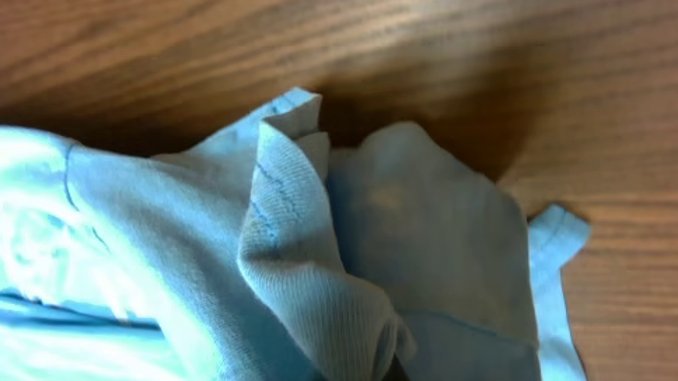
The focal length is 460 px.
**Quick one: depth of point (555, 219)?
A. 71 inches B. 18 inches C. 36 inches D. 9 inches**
D

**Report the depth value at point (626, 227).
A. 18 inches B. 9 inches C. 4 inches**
B

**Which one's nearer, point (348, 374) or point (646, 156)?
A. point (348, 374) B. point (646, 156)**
A

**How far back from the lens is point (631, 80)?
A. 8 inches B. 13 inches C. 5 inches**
A

